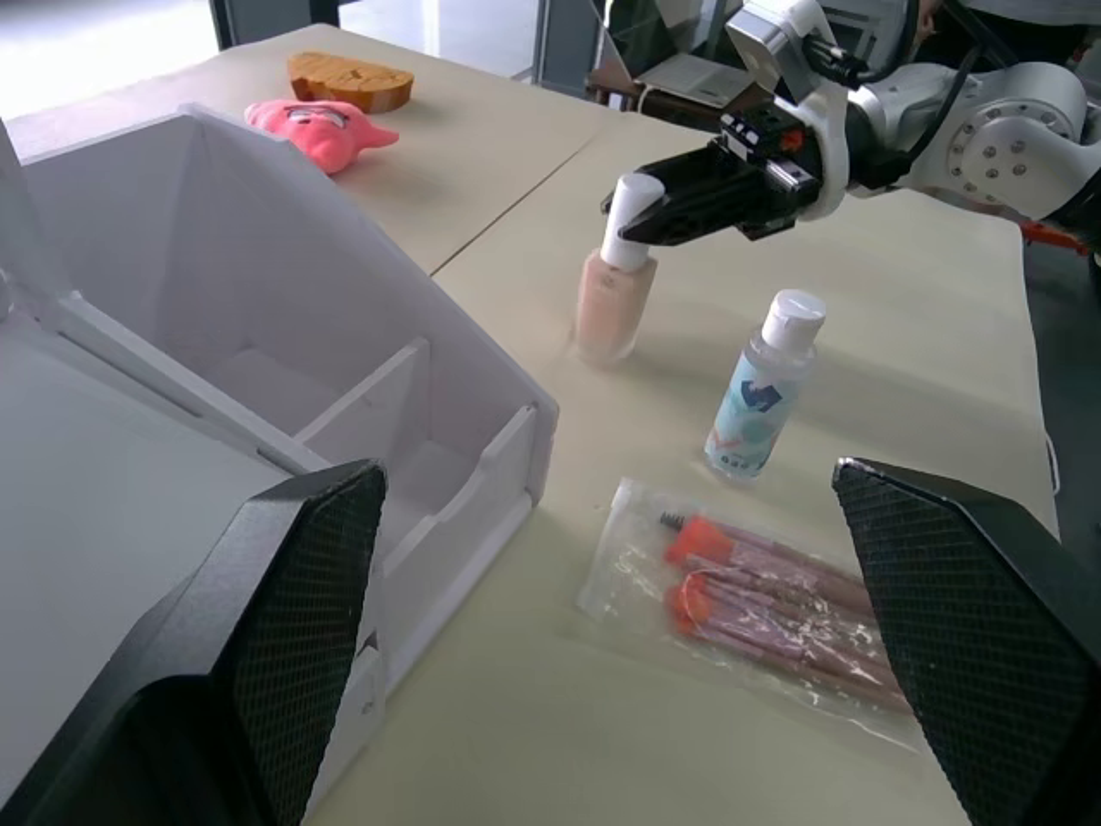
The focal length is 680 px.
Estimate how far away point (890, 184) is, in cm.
37.6
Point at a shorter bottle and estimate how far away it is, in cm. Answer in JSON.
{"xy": [775, 369], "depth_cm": 30.2}
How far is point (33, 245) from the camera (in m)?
0.176
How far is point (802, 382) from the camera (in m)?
0.309
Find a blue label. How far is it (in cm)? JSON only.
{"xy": [754, 408], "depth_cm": 31.7}
